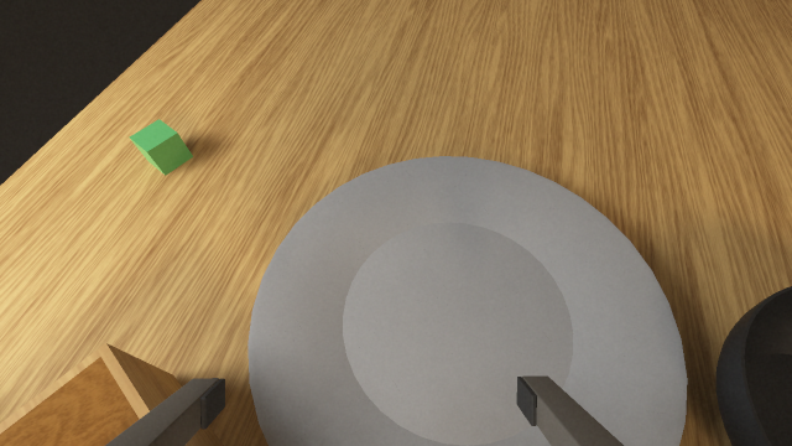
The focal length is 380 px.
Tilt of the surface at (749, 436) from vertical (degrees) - 5°
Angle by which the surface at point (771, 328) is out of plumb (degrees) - 37°
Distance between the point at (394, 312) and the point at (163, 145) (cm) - 21.0 centimeters
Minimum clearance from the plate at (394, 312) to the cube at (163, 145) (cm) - 12.6 centimeters
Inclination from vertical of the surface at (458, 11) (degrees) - 90°
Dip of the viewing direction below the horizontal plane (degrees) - 55°
